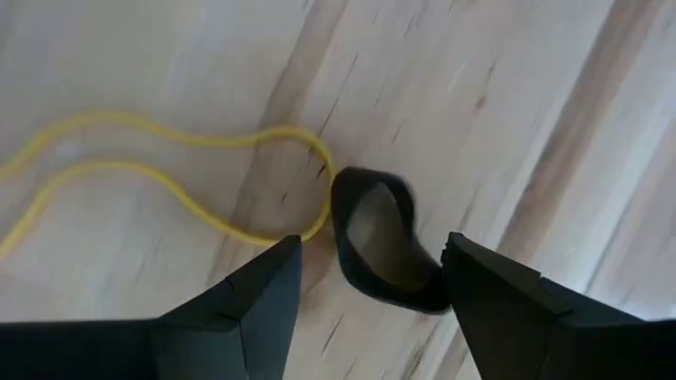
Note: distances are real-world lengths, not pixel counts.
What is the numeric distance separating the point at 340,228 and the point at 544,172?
81mm

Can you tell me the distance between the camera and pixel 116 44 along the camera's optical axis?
0.343ft

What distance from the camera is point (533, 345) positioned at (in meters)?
0.063

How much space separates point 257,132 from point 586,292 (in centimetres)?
14.4

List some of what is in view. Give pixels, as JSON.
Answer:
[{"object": "thin yellow band", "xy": [149, 174]}]

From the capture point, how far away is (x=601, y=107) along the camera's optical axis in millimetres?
129

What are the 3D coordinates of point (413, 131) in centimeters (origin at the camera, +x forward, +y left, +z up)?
(12.1, -2.4, 2.1)

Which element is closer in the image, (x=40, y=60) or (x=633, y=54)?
(x=40, y=60)

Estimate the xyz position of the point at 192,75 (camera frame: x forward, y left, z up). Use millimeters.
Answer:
(109, 48, 37)

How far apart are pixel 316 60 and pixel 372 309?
9.1cm

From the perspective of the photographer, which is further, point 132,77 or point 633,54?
point 633,54

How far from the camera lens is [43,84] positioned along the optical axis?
4.07 inches

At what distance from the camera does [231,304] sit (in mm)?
61

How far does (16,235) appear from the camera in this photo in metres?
0.108

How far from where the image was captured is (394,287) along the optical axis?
115 millimetres

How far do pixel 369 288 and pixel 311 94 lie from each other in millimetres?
67

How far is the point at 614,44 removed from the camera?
12.7cm
